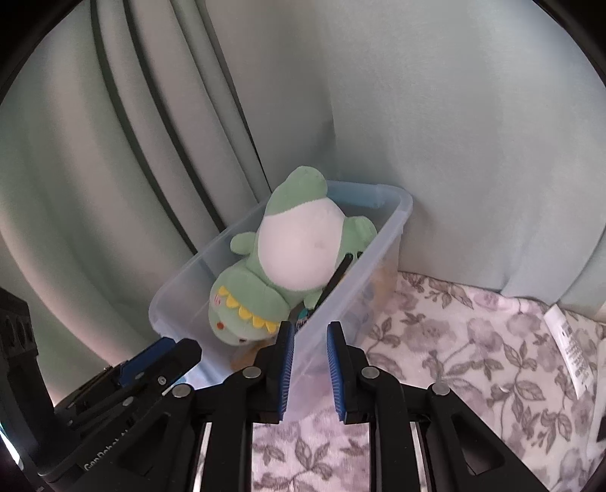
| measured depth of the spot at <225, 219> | 33 cm |
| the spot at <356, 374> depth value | 7 cm |
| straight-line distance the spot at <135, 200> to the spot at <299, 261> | 22 cm |
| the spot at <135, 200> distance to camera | 23 cm |
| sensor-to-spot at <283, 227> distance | 24 cm |
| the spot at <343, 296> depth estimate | 17 cm |
